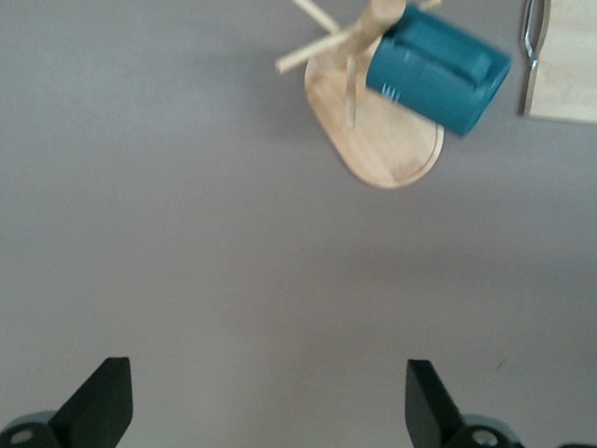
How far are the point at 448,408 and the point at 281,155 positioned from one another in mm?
526

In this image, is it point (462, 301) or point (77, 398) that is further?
point (462, 301)

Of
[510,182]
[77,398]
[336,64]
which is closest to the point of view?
[77,398]

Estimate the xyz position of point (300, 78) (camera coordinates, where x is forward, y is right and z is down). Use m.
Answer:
(0.604, 0.002, -0.190)

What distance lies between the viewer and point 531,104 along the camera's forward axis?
1.971ft

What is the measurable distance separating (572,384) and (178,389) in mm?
586

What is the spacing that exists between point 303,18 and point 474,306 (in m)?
0.462

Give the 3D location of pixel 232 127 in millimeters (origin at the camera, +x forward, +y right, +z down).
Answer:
(615, -87, -129)

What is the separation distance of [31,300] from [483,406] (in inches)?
26.58

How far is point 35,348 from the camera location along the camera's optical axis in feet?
2.193

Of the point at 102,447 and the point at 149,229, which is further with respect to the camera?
the point at 149,229

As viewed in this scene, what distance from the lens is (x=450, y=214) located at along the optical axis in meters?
0.645

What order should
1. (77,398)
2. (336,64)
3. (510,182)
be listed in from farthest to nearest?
1. (510,182)
2. (336,64)
3. (77,398)

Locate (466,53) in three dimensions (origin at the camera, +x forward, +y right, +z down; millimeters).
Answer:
(337, 123, -125)

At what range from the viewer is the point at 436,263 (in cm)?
65.9

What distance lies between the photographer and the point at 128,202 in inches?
24.83

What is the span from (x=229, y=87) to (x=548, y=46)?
413 millimetres

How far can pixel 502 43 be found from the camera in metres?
0.601

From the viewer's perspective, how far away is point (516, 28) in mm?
597

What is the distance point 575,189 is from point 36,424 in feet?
2.300

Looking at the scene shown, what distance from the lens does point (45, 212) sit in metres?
0.630

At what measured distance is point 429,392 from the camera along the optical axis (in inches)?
5.09

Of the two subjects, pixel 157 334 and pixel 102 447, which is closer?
pixel 102 447
